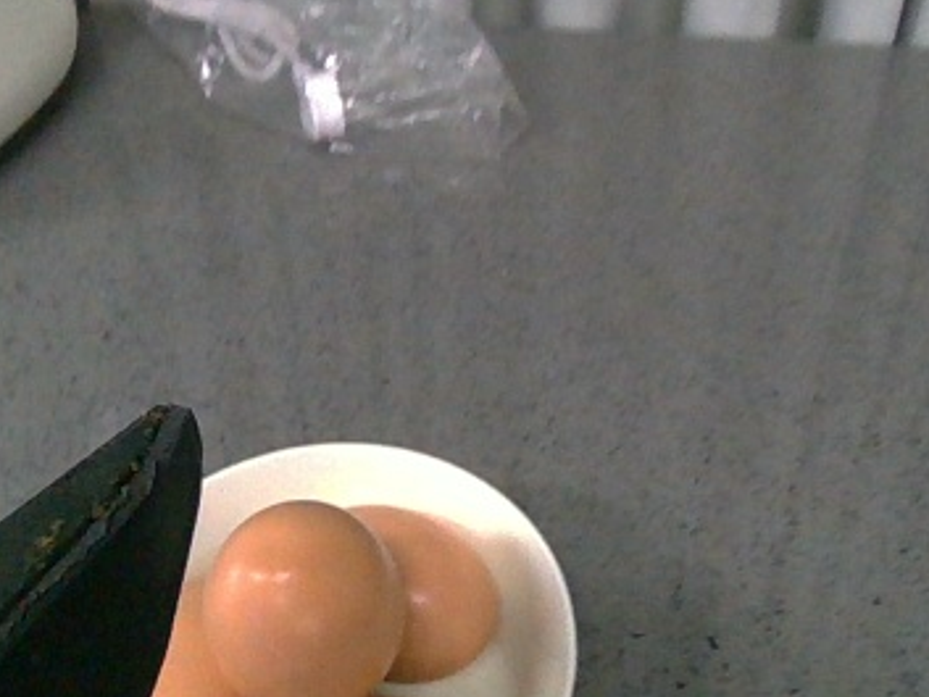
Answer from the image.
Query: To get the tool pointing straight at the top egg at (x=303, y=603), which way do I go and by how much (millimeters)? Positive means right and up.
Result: -53, -109
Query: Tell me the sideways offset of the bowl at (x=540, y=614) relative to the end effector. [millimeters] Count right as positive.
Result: -3
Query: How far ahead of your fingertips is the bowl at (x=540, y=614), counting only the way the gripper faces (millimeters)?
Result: 97
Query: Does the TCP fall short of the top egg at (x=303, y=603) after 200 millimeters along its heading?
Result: nope
